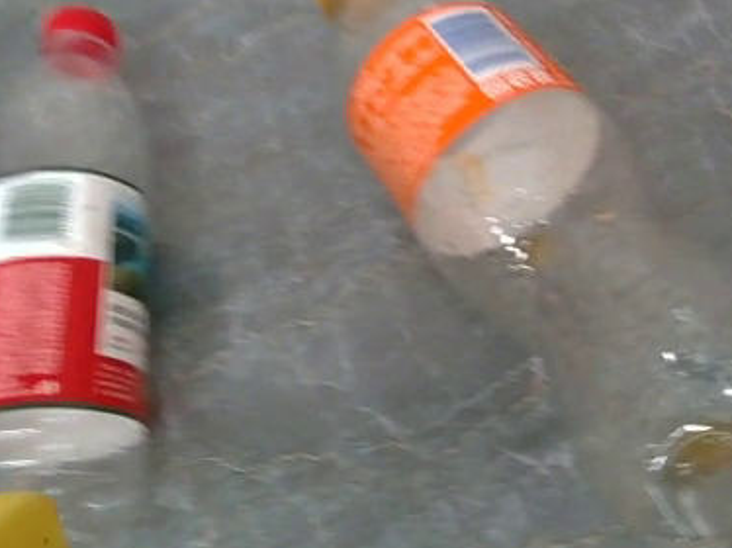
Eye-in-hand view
Q: which direction should the gripper slide sideways so it gets farther from the red-labelled bottle seen at (53, 286)?
A: right
Q: Which way across the photo must the red-labelled bottle seen at (53, 286) be dragged so that it reaches the orange-labelled bottle seen at (482, 120)? Answer right or left.
A: right
Q: Suppose the gripper extends 10 cm forward. Do the fingertips end up beyond the point level with the red-labelled bottle seen at (53, 286)? Yes or no?
A: no
Q: In this photo, which way must the red-labelled bottle seen at (53, 286) travel vertically to reach the orange-labelled bottle seen at (482, 120): up or down?
A: up
